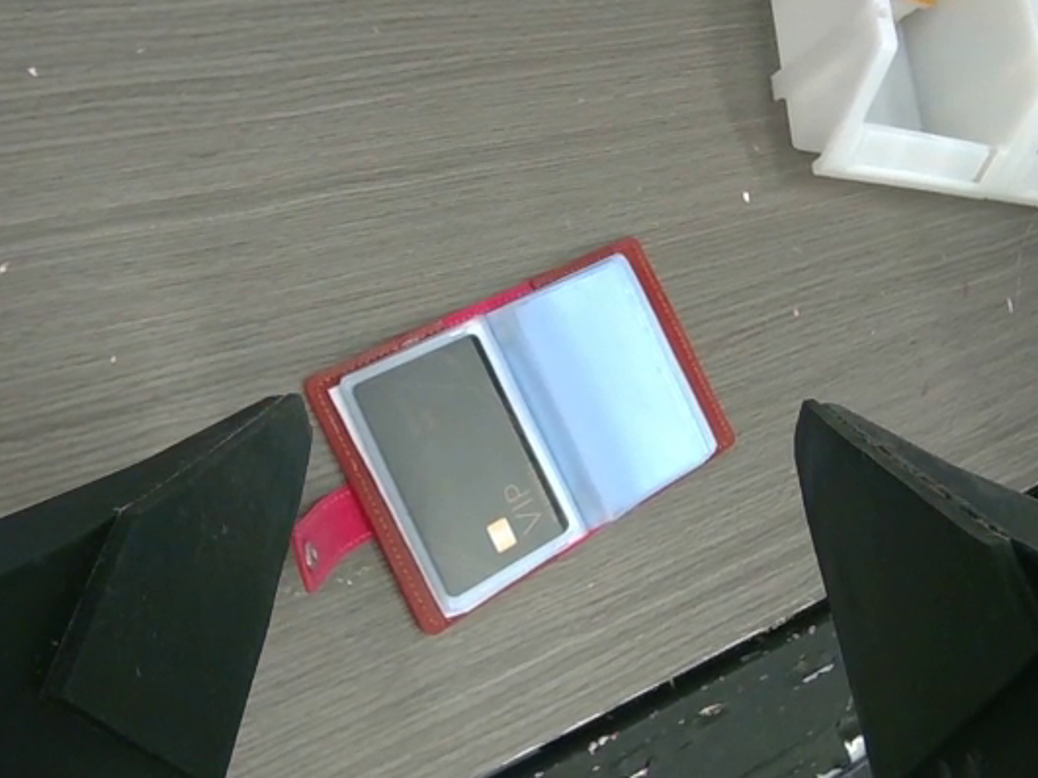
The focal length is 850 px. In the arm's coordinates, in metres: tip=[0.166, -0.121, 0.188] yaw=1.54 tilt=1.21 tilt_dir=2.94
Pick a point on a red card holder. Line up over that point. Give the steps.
Red card holder: pixel (348, 518)
Spot straight below the gripper: (350, 493)
Gap right in the image ≈ 0.000 m
Gap up in the image ≈ -0.009 m
Image right, in the arm's axes = (cos(yaw), sin(yaw)) = (cos(1.54), sin(1.54)) = (0.031, 1.000)
Image up, in the arm's axes = (-sin(yaw), cos(yaw)) = (-1.000, 0.031)
Move = gap right × image right + gap up × image up = 0.000 × (0.031, 1.000) + (-0.009) × (-1.000, 0.031) = (0.009, 0.000) m
Goal = tip + move = (0.166, -0.121) + (0.009, 0.000) = (0.175, -0.121) m
Length of the move = √(0.009² + 0.000²) = 0.009 m
Lined up before moving (within 0.02 m)? 0.009 < 0.02, so yes
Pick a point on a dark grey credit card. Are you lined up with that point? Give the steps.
Dark grey credit card: pixel (458, 460)
Spot straight below the gripper: (350, 493)
Gap right in the image ≈ 0.039 m
Gap up in the image ≈ 0.013 m
Image right, in the arm's axes = (cos(yaw), sin(yaw)) = (cos(1.54), sin(1.54)) = (0.031, 1.000)
Image up, in the arm's axes = (-sin(yaw), cos(yaw)) = (-1.000, 0.031)
Move = gap right × image right + gap up × image up = 0.039 × (0.031, 1.000) + 0.013 × (-1.000, 0.031) = (-0.012, 0.039) m
Goal = tip + move = (0.166, -0.121) + (-0.012, 0.039) = (0.154, -0.082) m
Length of the move = √((-0.012)² + 0.039²) = 0.041 m
Lined up (within 0.02 m)? 0.041 ≥ 0.02, so no
